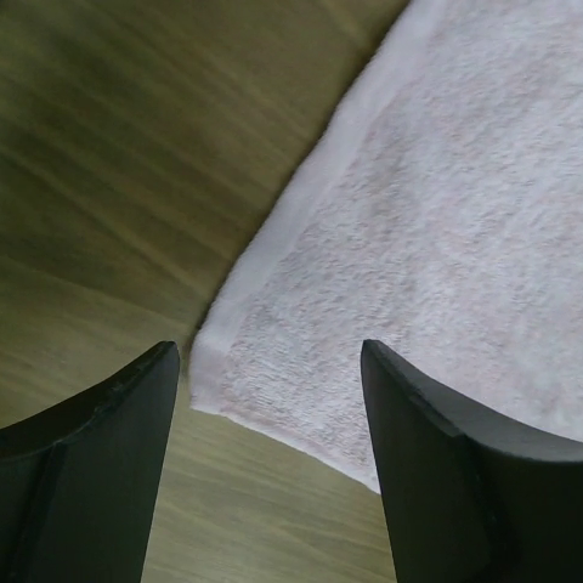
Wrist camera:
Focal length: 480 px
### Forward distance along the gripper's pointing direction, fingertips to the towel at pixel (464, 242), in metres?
About 0.052 metres.

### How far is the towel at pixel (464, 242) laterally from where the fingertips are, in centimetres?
Right by 7.7 centimetres.

